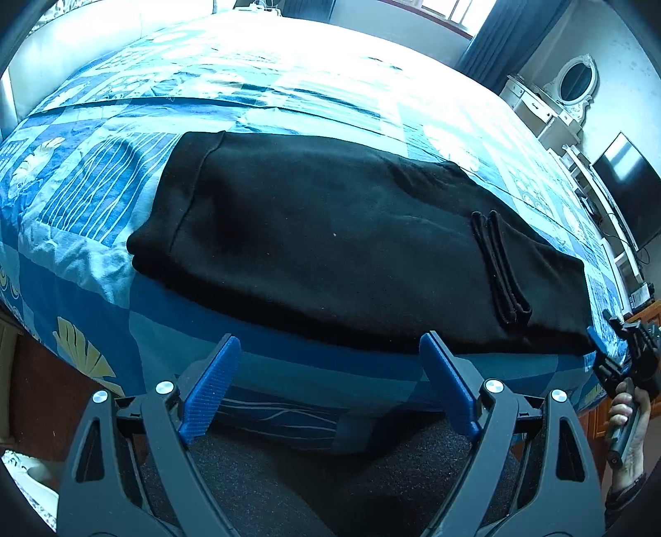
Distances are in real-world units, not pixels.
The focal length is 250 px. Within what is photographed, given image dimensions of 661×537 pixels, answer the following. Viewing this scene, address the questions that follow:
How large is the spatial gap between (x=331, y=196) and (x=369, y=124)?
8.27 inches

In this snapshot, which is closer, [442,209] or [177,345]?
[177,345]

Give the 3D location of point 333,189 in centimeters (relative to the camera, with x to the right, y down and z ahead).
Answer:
(0.3, -6.1, 19.5)

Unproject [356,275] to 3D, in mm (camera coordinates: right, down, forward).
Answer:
(17, 5, 167)

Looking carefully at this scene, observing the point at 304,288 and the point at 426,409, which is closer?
the point at 304,288

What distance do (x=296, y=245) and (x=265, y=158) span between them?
0.08 metres

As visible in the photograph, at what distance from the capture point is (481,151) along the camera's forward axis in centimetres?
41.7

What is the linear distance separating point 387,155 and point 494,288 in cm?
16.9

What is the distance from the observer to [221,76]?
1.096ft

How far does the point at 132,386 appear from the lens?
0.16 meters

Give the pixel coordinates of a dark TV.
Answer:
(628, 186)

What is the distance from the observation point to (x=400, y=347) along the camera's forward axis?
0.16m

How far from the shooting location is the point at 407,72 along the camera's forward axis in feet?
2.01

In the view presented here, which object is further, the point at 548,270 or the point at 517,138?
the point at 517,138

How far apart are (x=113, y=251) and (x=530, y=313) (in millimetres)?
369

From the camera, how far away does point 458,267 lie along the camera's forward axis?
19.8cm

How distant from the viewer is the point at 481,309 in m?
0.18

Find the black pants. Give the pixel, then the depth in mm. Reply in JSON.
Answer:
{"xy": [331, 240], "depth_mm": 174}

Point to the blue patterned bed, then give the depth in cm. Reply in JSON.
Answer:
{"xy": [289, 91], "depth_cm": 33.4}

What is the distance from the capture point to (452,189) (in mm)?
260
